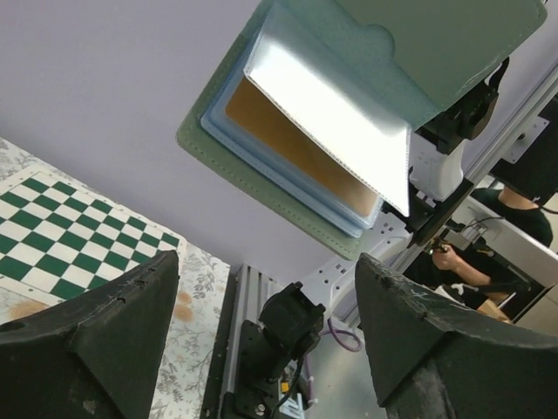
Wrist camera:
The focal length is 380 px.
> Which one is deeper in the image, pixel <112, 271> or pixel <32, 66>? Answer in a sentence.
Pixel <32, 66>, it's more distant.
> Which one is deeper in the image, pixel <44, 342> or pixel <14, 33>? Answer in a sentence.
Pixel <14, 33>, it's more distant.
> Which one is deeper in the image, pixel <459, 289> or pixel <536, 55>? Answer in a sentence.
Pixel <459, 289>, it's more distant.
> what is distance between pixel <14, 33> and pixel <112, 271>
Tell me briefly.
~51.0 centimetres
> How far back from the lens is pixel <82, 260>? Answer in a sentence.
Its depth is about 56.4 centimetres.
